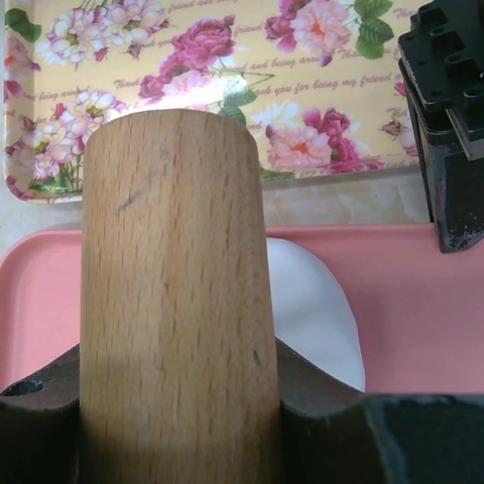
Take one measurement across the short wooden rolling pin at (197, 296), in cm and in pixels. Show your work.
Physical size ≈ 3.2 cm
Endpoints: (82, 296), (269, 296)
Size in the image = 269 - 82 = 187 px
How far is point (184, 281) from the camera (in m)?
0.07
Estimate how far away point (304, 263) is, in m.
0.20
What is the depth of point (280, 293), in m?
0.20
